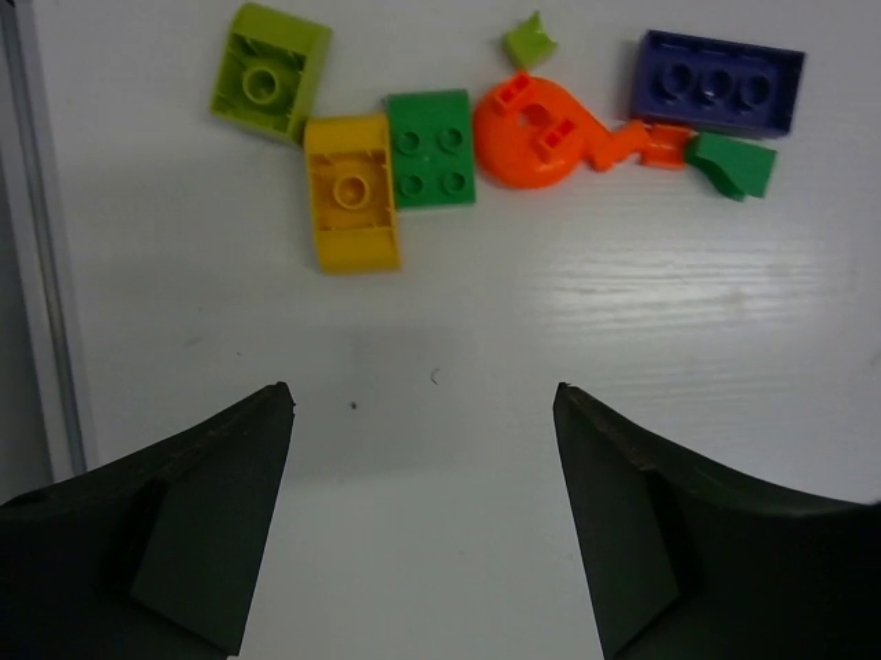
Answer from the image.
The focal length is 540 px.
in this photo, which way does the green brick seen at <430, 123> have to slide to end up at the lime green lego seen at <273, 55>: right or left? Left
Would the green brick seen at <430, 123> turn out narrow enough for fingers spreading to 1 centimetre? Nope
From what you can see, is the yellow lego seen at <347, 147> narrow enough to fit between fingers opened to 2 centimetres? Nope
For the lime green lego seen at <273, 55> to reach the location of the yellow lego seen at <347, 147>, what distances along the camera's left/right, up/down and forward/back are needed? Right 2.8 centimetres, down 3.5 centimetres and forward 0.1 centimetres
